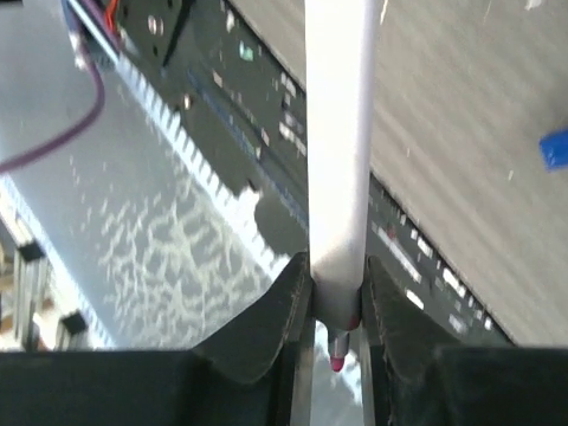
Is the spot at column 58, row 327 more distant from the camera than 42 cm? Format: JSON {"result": true}
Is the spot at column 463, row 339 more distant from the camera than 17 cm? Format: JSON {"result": true}
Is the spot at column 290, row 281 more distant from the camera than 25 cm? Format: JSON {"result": false}
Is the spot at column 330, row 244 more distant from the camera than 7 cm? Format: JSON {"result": true}
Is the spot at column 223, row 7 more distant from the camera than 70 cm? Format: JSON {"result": false}
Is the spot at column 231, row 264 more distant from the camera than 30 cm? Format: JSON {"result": true}
